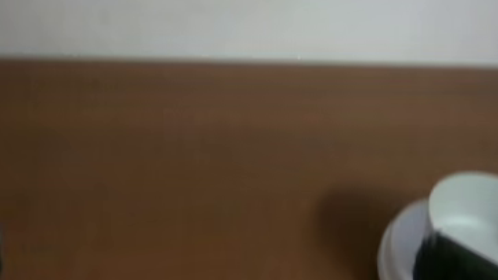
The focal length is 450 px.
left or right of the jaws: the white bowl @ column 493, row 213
right
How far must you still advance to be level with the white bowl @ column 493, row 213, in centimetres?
22.9
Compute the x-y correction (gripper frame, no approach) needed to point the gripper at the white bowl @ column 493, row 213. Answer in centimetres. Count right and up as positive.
24.1, -18.6
